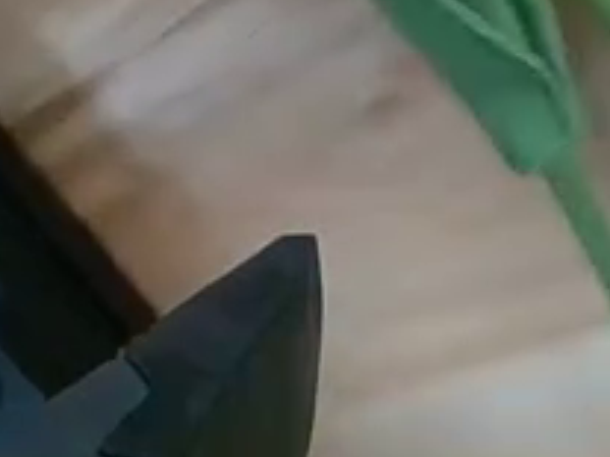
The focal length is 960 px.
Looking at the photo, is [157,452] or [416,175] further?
[416,175]

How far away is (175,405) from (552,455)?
0.113 meters

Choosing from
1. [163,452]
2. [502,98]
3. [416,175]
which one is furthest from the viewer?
[416,175]

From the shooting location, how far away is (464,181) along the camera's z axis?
0.139 meters

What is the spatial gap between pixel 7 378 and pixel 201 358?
85 mm

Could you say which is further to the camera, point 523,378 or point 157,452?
point 523,378

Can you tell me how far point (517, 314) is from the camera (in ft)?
0.493

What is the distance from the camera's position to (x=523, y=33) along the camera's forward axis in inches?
4.47

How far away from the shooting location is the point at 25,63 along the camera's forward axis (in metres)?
0.147

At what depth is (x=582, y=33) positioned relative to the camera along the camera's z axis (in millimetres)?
121

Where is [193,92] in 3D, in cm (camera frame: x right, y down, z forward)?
(-1.6, -2.0, 14.2)

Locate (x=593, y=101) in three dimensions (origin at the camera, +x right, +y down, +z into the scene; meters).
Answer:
(0.039, -0.017, 0.126)

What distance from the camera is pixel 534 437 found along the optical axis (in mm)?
164

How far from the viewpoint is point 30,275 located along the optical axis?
148 mm

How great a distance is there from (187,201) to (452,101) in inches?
1.85

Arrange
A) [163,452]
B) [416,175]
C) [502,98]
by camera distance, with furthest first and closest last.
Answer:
[416,175] > [502,98] > [163,452]

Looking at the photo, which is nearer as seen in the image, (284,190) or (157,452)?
(157,452)

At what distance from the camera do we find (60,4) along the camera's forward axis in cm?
13.9

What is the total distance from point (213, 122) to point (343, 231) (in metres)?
0.026

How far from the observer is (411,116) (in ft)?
0.442

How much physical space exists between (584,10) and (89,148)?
7.9cm

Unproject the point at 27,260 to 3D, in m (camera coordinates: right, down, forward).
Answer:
(-0.041, 0.004, 0.148)

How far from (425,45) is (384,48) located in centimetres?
1.3
